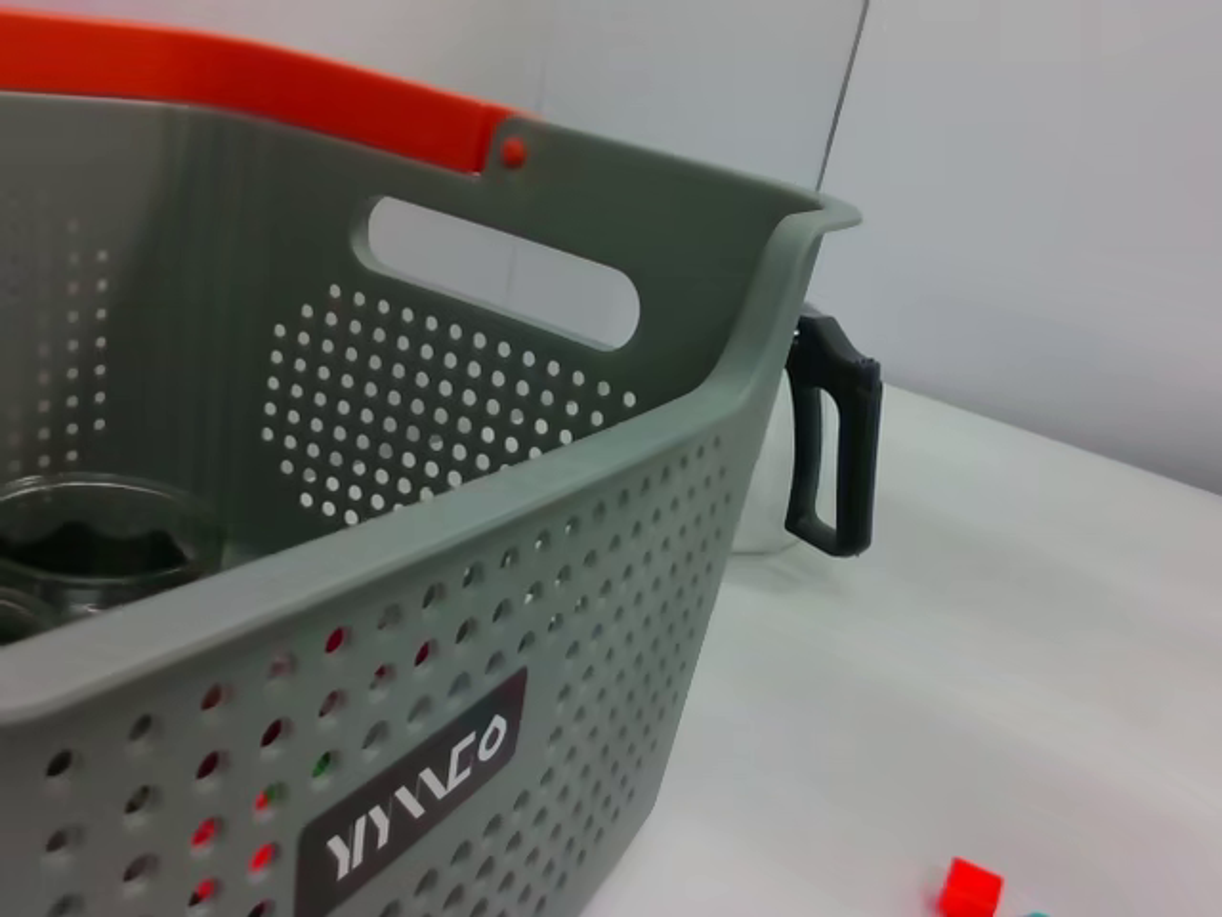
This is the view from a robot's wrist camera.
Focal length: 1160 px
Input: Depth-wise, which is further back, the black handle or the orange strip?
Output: The black handle.
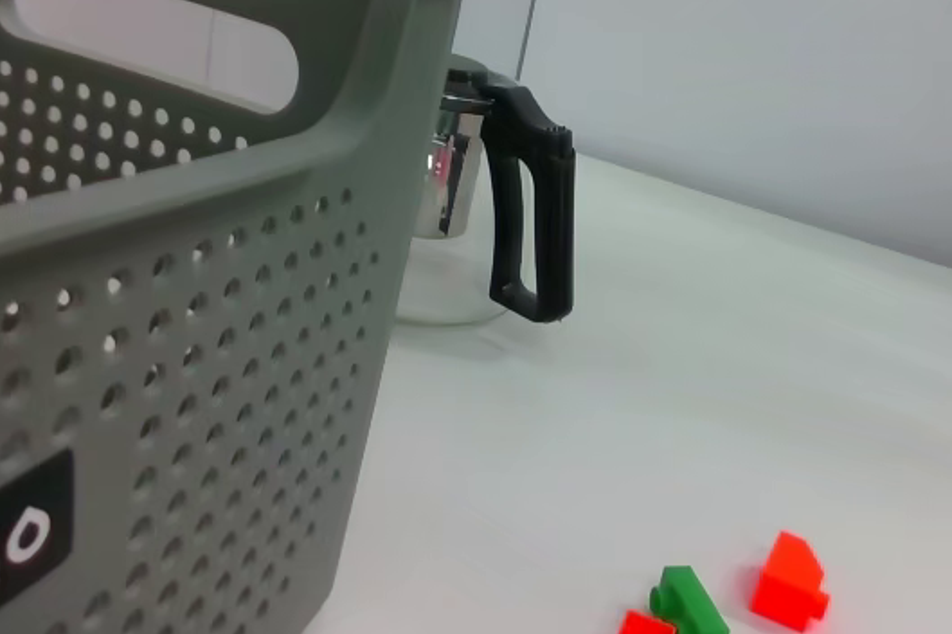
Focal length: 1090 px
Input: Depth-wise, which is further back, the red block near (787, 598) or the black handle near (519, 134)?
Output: The black handle.
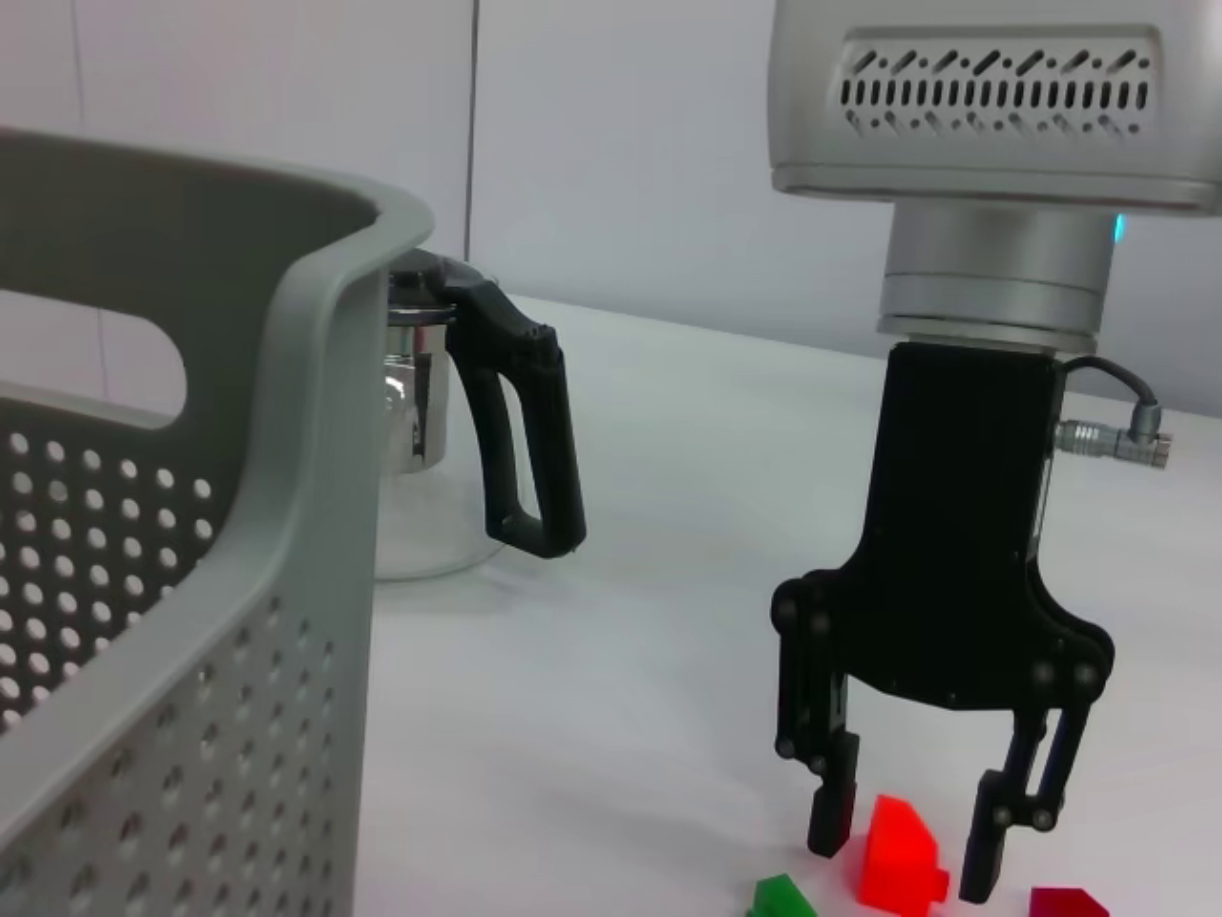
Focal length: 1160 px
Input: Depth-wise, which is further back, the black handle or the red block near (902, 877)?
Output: The black handle.
